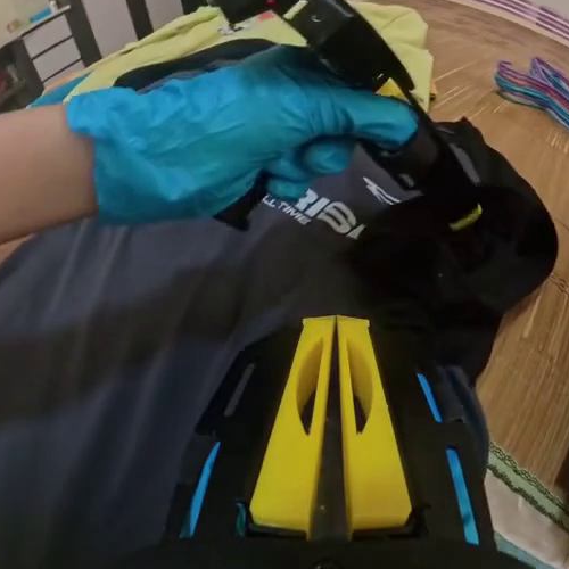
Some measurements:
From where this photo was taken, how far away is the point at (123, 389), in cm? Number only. 20.3
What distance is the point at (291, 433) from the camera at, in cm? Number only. 7.3
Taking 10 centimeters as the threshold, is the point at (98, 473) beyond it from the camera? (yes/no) Yes
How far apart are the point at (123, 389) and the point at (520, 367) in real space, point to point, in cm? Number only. 30.9
